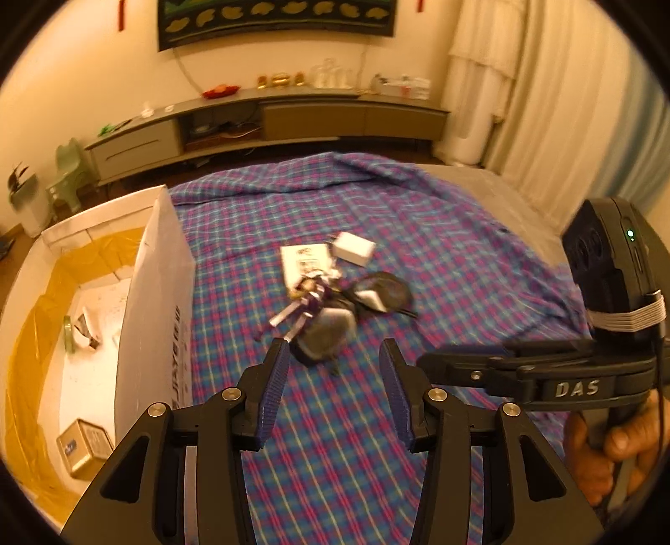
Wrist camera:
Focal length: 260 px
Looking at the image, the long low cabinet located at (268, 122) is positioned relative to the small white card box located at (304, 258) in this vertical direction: up.
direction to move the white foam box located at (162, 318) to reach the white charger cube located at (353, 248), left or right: right
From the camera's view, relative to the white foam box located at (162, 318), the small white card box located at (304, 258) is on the right.
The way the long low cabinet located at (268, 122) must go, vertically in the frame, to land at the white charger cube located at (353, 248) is down.
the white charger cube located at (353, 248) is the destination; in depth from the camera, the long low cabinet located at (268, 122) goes closer
